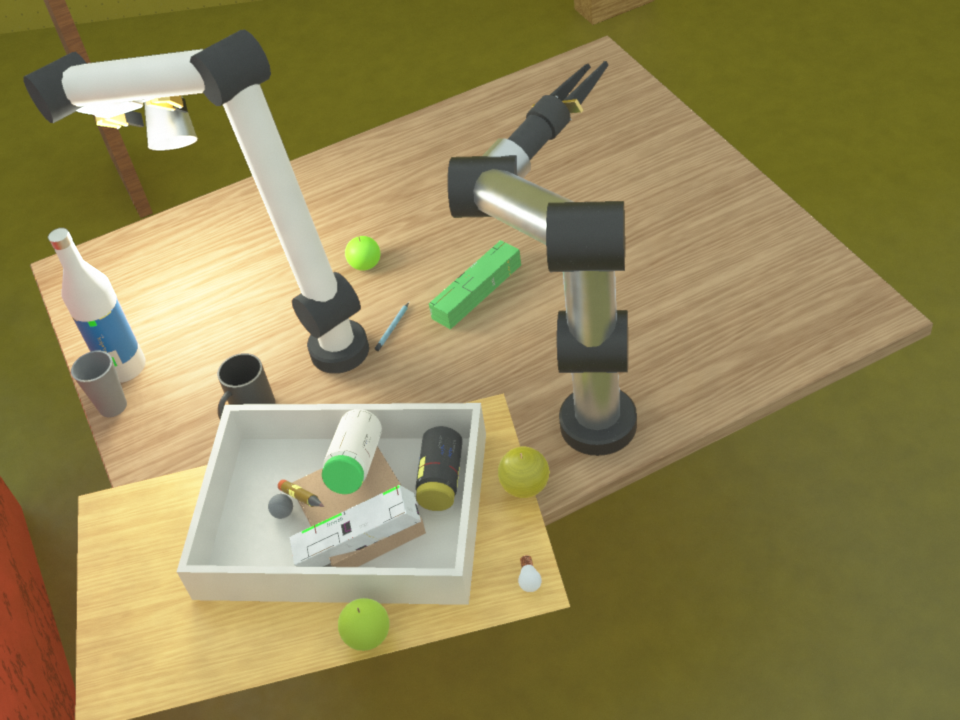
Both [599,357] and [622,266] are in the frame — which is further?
[599,357]

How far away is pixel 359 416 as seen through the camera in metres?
1.79

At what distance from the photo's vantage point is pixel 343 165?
7.710 ft

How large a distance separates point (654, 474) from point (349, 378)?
2.712ft

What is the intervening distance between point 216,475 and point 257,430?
0.12 meters

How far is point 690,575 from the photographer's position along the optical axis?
7.718ft

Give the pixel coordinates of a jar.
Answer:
(438,468)

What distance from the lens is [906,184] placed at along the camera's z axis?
3.03 m

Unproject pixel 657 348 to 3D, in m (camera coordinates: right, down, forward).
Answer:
(0.287, -0.019, 1.941)

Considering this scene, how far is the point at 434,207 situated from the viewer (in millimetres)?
2236

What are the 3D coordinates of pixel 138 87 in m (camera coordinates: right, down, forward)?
(-0.484, -0.386, 1.704)

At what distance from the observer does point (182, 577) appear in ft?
5.49

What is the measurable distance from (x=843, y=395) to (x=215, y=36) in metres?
2.34

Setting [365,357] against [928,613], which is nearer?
[365,357]

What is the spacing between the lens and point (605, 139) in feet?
7.59

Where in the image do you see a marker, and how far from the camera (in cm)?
(299, 493), 173.2 cm

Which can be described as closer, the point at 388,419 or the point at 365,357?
the point at 388,419

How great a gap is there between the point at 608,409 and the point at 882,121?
1.83 metres

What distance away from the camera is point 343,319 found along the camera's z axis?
192.0 cm
